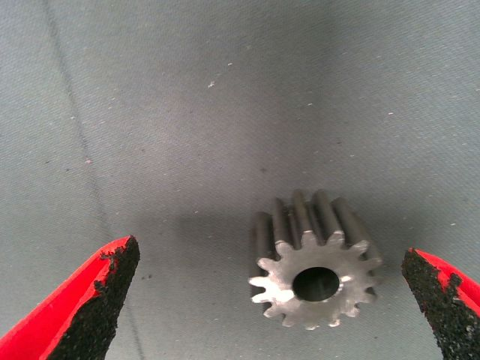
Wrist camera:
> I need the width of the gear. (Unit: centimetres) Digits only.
3.7
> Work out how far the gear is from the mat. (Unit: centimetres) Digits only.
6.1
